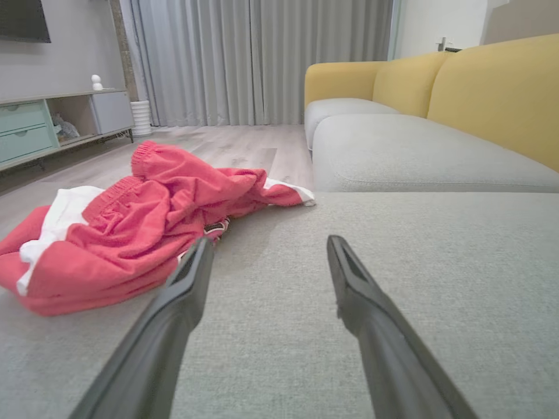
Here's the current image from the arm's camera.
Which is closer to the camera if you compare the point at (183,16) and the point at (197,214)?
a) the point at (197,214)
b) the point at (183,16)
a
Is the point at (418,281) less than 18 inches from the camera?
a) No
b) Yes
b
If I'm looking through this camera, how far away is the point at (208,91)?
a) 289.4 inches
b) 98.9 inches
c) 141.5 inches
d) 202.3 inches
c
